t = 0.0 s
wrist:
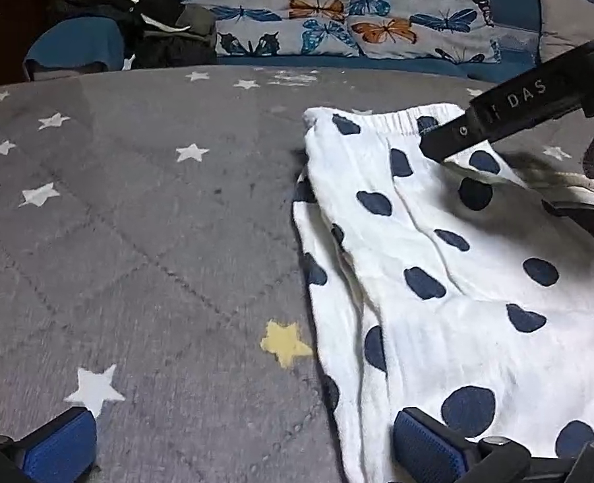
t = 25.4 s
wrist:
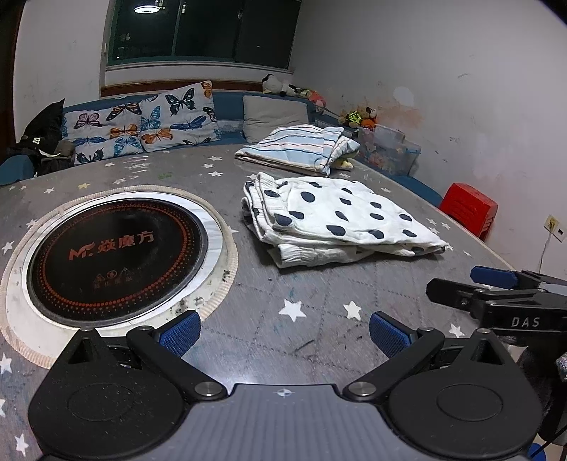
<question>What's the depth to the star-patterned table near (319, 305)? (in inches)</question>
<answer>9.5 inches</answer>
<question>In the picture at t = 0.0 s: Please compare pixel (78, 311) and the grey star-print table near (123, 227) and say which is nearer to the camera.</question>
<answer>pixel (78, 311)</answer>
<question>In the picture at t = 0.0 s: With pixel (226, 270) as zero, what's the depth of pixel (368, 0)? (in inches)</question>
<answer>54.7 inches</answer>
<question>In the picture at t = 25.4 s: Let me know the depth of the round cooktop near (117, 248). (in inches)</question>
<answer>10.3 inches</answer>
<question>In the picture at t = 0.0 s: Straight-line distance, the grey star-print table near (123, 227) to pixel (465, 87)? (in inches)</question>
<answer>14.3 inches</answer>
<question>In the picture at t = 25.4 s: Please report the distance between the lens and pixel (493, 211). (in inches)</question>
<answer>46.5 inches</answer>
